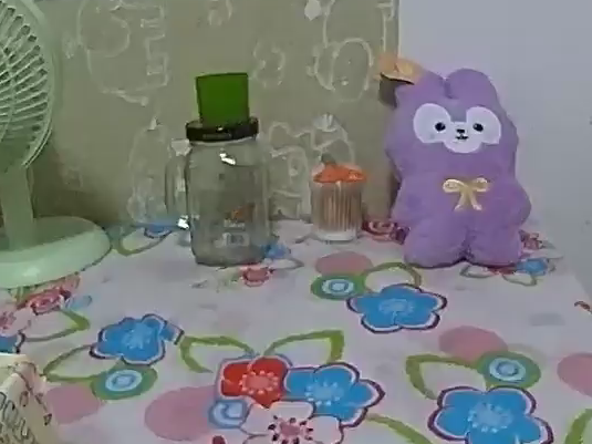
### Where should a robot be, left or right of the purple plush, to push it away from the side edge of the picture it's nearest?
Right

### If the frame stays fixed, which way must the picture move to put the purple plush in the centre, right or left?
Left

